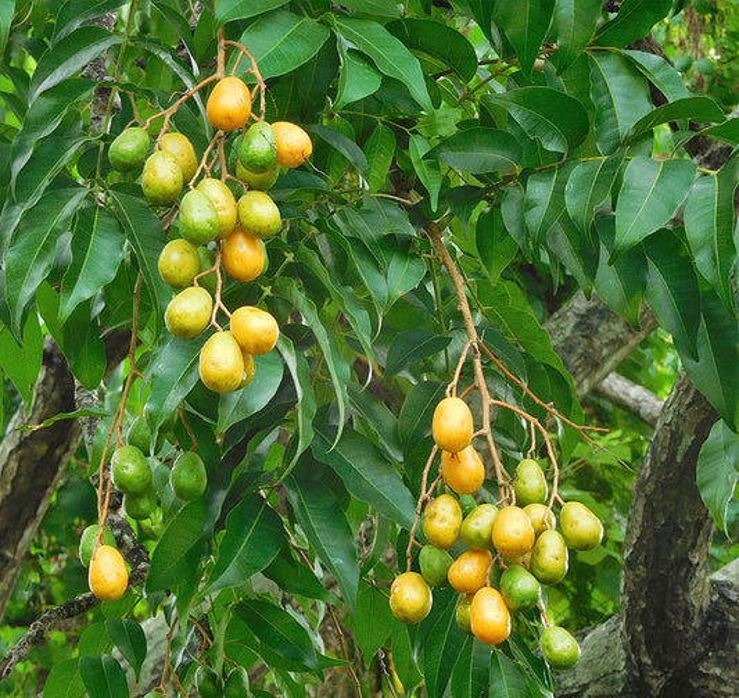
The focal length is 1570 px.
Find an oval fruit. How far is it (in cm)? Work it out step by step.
Location: (221, 362)
Opposite edges: (221, 332), (222, 392)
Size in pixels = sqrt((222 - 221)^2 + (392 - 332)^2) = 60 px
Real size ≈ 3.4 cm
Distance = focal length * real size / size in pixels = 1570 * 3.4 / 60 = 89.0 cm
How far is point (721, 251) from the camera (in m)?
0.95
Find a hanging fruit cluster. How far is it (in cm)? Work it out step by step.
Location: (492, 540)
Opposite edges: (445, 398), (553, 668)
Size in pixels = sqrt((553 - 445)^2 + (668 - 398)^2) = 291 px
Real size ≈ 17.5 cm
Distance = focal length * real size / size in pixels = 1570 * 17.5 / 291 = 94.4 cm
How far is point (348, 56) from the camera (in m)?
0.98
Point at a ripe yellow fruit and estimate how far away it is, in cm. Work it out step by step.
Location: (108, 573)
Opposite edges: (106, 546), (110, 600)
Size in pixels = sqrt((110 - 106)^2 + (600 - 546)^2) = 54 px
Real size ≈ 3.4 cm
Distance = focal length * real size / size in pixels = 1570 * 3.4 / 54 = 98.9 cm
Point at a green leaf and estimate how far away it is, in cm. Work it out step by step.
Location: (326, 530)
Opposite edges: (304, 457), (352, 611)
Size in pixels = sqrt((352 - 304)^2 + (611 - 457)^2) = 161 px
Real size ≈ 10.3 cm
Distance = focal length * real size / size in pixels = 1570 * 10.3 / 161 = 100.4 cm
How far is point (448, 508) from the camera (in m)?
0.96
